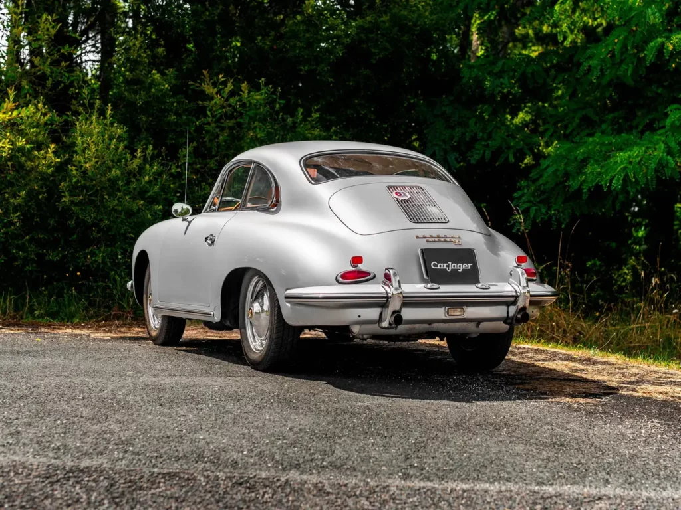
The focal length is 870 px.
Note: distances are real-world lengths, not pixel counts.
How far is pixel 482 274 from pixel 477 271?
4cm

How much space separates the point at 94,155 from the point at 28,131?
935 mm

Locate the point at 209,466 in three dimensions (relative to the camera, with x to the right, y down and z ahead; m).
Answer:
(-0.55, 0.89, 3.64)

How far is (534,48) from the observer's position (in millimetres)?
16562

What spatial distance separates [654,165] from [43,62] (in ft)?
28.0

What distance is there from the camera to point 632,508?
332 cm

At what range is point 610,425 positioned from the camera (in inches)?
190

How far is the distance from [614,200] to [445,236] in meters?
7.99

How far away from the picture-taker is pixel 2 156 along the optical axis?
11062mm

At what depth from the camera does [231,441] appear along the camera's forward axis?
161 inches

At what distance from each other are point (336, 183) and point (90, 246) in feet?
21.2

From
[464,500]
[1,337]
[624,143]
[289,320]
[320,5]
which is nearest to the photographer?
[464,500]

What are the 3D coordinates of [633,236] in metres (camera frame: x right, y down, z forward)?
(5.69, -0.36, 16.91)

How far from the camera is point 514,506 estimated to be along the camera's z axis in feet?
10.8

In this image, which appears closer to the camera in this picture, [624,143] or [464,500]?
[464,500]

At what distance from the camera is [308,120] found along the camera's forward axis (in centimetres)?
1313

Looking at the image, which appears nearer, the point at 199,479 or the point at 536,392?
the point at 199,479

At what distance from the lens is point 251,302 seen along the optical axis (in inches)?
253

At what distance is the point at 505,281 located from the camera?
610 centimetres

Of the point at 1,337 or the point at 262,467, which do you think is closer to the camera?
the point at 262,467

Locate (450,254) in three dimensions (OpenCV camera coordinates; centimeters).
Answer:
(75, 0, 593)

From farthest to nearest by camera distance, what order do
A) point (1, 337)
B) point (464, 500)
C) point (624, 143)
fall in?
1. point (624, 143)
2. point (1, 337)
3. point (464, 500)

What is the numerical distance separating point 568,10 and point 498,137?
7.31ft
